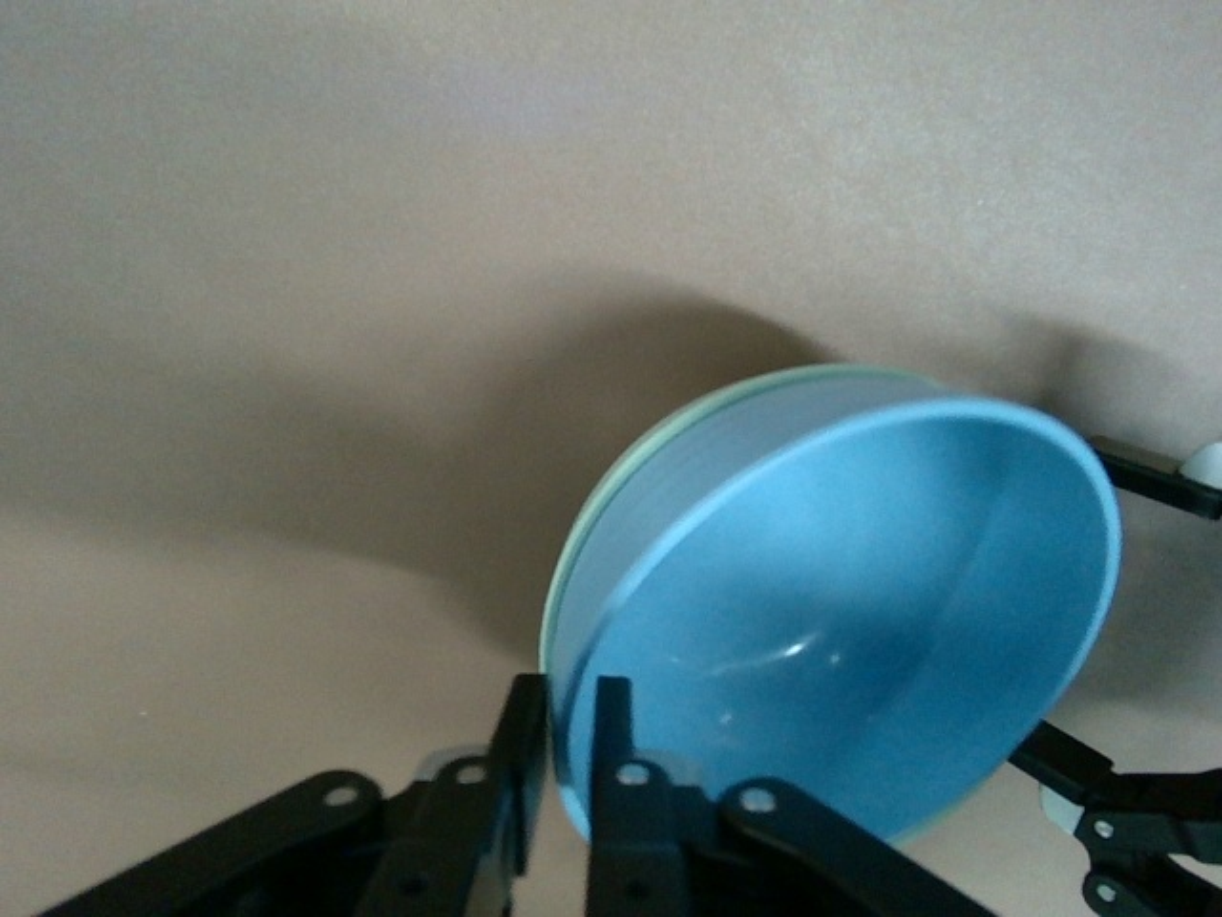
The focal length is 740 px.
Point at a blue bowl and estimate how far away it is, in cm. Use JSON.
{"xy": [842, 572], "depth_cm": 20.1}
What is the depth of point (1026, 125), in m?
0.181
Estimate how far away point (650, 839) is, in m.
0.096
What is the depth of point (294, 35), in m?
0.162
